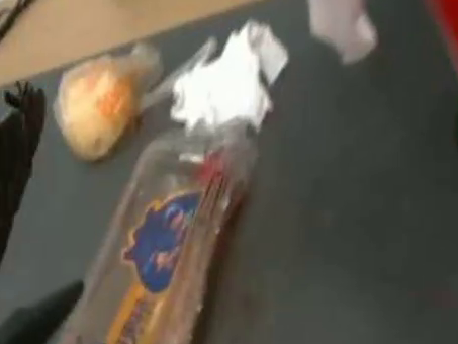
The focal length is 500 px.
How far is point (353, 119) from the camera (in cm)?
36.7
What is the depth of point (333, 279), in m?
0.304
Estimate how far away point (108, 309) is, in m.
0.341
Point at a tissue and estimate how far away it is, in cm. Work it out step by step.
Location: (229, 80)
Edges: (209, 59), (262, 122)
Span in pixels = sqrt((262 - 209)^2 + (122 - 59)^2) = 82 px
Real span: about 7.4 cm
Distance from the camera = focal length * real span / span in pixels = 500 * 7.4 / 82 = 45.1 cm
